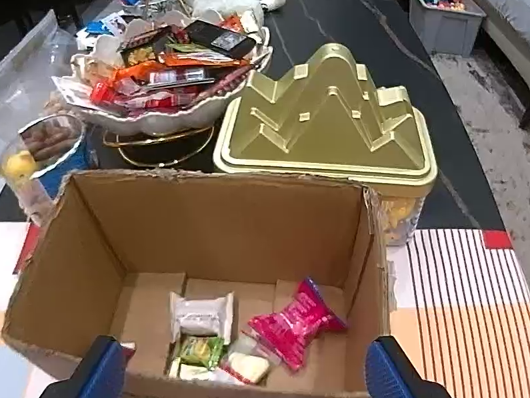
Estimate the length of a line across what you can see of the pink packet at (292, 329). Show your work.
Actual size ~ 6.1 cm
Edges: (269, 348), (325, 303)
Size in the image = sqrt((325 - 269)**2 + (348 - 303)**2) = 72 px
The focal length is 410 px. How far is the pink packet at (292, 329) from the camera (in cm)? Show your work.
Depth = focal length * actual size / size in the image = 410 * 6.1 / 72 = 34.7 cm
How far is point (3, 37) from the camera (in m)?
1.534
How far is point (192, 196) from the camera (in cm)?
31.0
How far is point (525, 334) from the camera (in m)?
0.338
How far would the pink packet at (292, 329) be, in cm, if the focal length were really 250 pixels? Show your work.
Depth = focal length * actual size / size in the image = 250 * 6.1 / 72 = 21.2 cm
